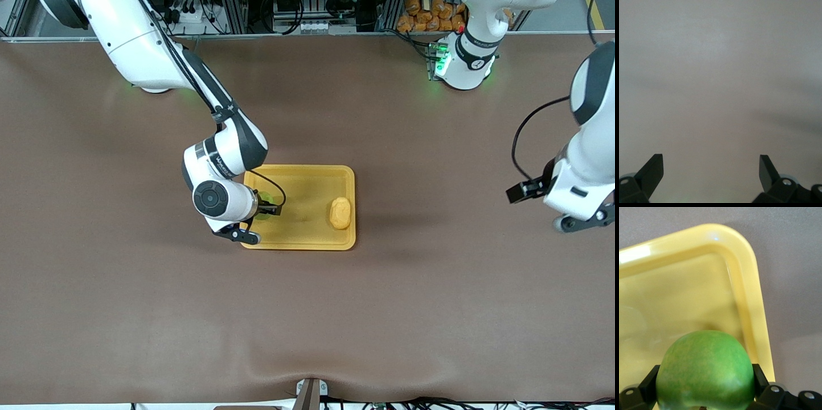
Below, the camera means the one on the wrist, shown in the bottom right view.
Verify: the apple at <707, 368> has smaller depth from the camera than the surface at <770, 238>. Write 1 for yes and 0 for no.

1

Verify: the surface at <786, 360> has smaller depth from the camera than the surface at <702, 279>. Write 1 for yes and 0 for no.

0

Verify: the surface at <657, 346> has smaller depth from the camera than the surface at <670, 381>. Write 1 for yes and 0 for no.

0

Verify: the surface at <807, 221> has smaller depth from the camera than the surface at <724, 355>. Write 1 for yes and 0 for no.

0

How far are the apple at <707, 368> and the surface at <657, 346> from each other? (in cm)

approx 11.1 centimetres

